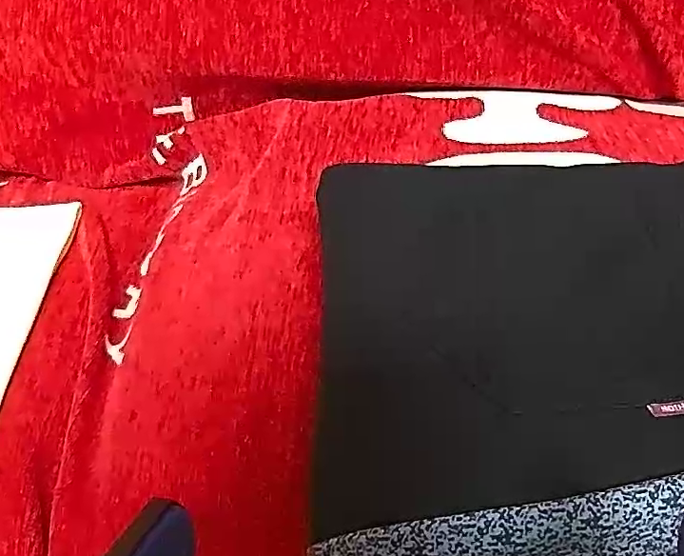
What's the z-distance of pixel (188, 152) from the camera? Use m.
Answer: 0.436 metres or so.
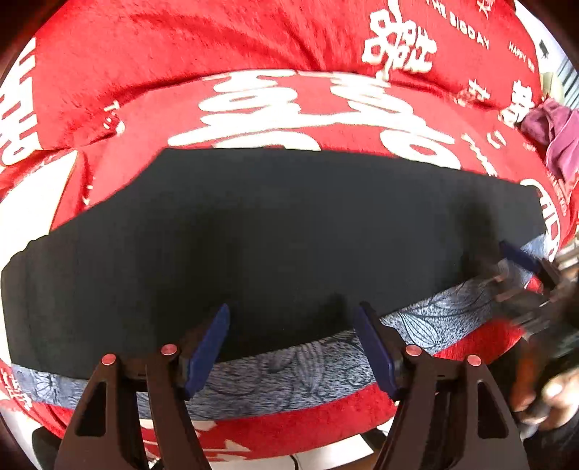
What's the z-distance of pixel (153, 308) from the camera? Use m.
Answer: 0.126 metres or so.
